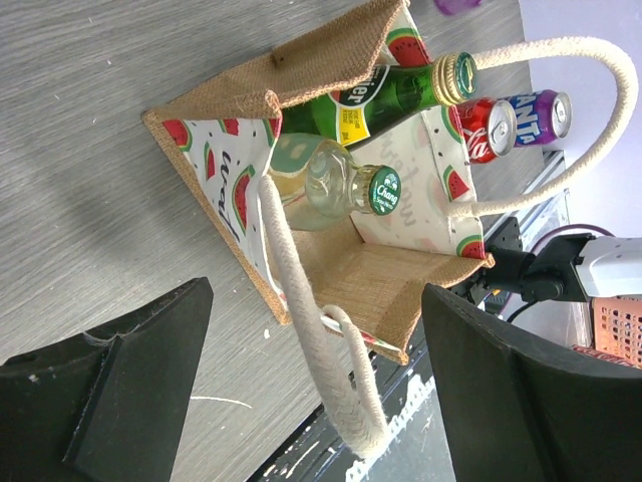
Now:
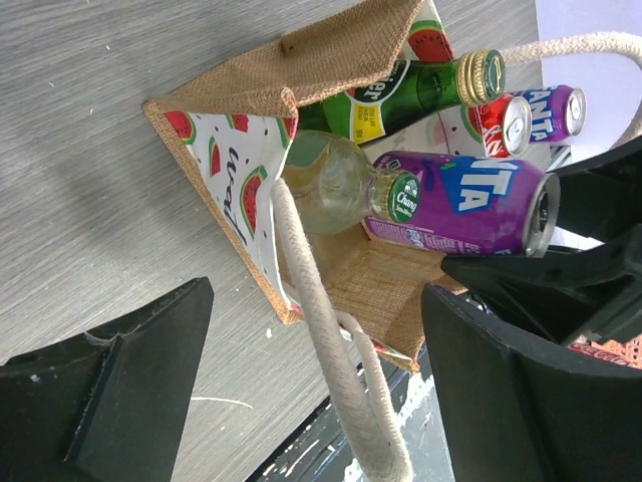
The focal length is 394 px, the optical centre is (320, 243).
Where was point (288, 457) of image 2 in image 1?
[288, 458]
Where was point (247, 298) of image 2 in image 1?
[244, 299]
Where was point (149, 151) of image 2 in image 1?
[149, 158]
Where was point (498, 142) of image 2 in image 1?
[483, 144]
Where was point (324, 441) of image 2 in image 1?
[324, 443]
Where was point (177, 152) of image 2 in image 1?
[174, 158]
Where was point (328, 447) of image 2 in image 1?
[328, 449]
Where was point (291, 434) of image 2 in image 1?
[291, 435]
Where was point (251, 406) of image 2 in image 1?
[250, 406]
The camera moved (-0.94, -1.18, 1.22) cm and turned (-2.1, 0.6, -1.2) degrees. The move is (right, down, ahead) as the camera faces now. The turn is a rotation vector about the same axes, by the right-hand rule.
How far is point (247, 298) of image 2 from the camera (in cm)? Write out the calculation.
In image 1: (244, 299)
Lens distortion: small
Without the rotation = (244, 299) rotated by (2.1, -0.6, 1.2) degrees = (239, 283)
Disparity in y = 283 - 298 = -15 px
Pixels from centre = 283 - 243 = 40 px
Depth = (focal length * move down - pixels from centre * move ahead) / disparity = (394 * (-1.18) - 40 * 1.22) / (-15) = (-464.92 - 48.8) / (-15) = -513.72 / (-15) = 34.2 cm
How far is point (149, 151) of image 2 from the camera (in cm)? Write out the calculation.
In image 1: (149, 158)
Lens distortion: small
Without the rotation = (149, 158) rotated by (2.1, -0.6, 1.2) degrees = (145, 139)
Disparity in y = 139 - 151 = -12 px
Pixels from centre = 139 - 243 = -104 px
Depth = (focal length * move down - pixels from centre * move ahead) / disparity = (394 * (-1.18) - (-104) * 1.22) / (-12) = (-464.92 - (-126.88)) / (-12) = -338.04 / (-12) = 28.2 cm
